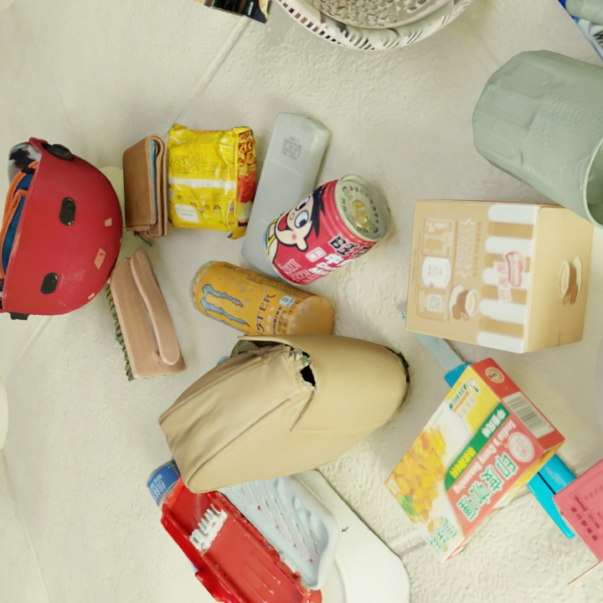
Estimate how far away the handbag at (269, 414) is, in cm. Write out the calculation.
Edges: (158, 425), (409, 373)
True size parallel to the image plane ≈ 20.1 cm
Size in pixels = √((409 - 158)² + (425 - 373)²) = 256 px
Focal length ≈ 770 px
Depth = focal length · true size / size in pixels = 770 · 20.1 / 256 = 60.5 cm
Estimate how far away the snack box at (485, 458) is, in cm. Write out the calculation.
Edges: (525, 395), (407, 516)
True size parallel to the image plane ≈ 12.5 cm
Size in pixels = √((525 - 407)² + (516 - 395)²) = 169 px
Depth = focal length · true size / size in pixels = 770 · 12.5 / 169 = 57.0 cm
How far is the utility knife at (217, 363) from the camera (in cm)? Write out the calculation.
Edges: (227, 355), (171, 463)
True size parallel to the image plane ≈ 13.3 cm
Size in pixels = √((227 - 171)² + (463 - 355)²) = 122 px
Depth = focal length · true size / size in pixels = 770 · 13.3 / 122 = 83.9 cm
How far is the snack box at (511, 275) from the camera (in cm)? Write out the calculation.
Edges: (409, 273), (590, 273)
True size parallel to the image plane ≈ 12.3 cm
Size in pixels = 590 - 409 = 181 px
Depth = focal length · true size / size in pixels = 770 · 12.3 / 181 = 52.3 cm
